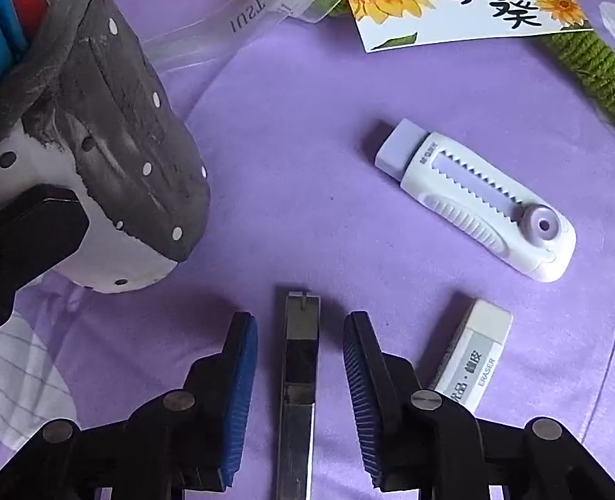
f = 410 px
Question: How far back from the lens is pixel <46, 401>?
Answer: About 12.9 cm.

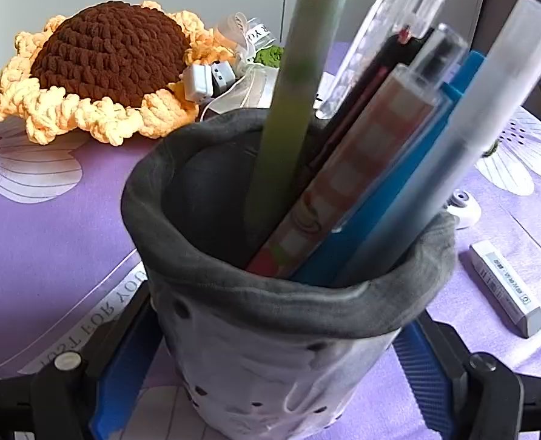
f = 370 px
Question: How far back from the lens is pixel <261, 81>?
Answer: About 20.7 cm.

